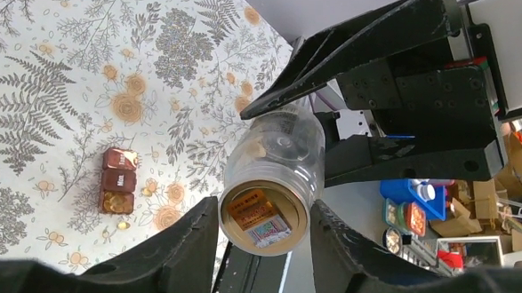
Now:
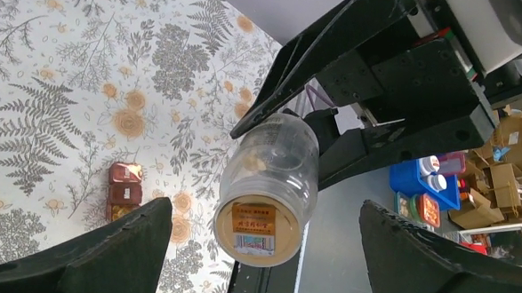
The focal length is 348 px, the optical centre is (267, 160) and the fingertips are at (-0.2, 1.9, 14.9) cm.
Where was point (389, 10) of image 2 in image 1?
[434, 26]
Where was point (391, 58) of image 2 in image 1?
[419, 74]
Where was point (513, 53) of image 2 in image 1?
out of view
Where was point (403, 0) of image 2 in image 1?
[451, 19]
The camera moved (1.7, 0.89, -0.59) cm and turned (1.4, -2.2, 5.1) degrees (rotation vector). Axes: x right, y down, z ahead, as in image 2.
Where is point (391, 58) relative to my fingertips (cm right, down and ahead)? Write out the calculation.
Same point in image 1: (419, 74)
Lens distortion: small
Corrected for the turn = (419, 74) rotated by (-1.4, 2.2, -5.1) degrees = (426, 68)
Parallax in x = 426 − 391 = 35 px
Pixels from centre = 426 − 267 = 159 px
Depth = (focal length × move right − pixels from centre × move ahead) / parallax = (348 × 1.7 − 159 × (-0.59)) / 35 = (591.6 − (-93.81)) / 35 = 685.41 / 35 = 19.6 cm
Right of the camera = (x − centre x) × depth / focal length = (391 − 267) × 19.6 / 348 = 7.0 cm
Down from the camera = (y − centre y) × depth / focal length = (58 − 160) × 19.6 / 348 = -5.7 cm
From the fingertips = (right, down, depth) − fingertips = (7.0, -5.7, 19.6) − (-0.2, 1.9, 14.9) = (7.2, -7.6, 4.7) cm
Would the fingertips close on that exact spot? no
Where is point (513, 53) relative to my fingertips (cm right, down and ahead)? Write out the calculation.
Same point in image 1: out of view, so can't triangulate
Depth ≈ 16.5 cm
Right of the camera ≈ 11.9 cm
Down from the camera ≈ -5.1 cm
From the fingertips = (right, down, depth) − fingertips = (11.9, -5.1, 16.5) − (-0.2, 1.9, 14.9) = (12.1, -7.0, 1.6) cm
Would the fingertips close on that exact spot? no
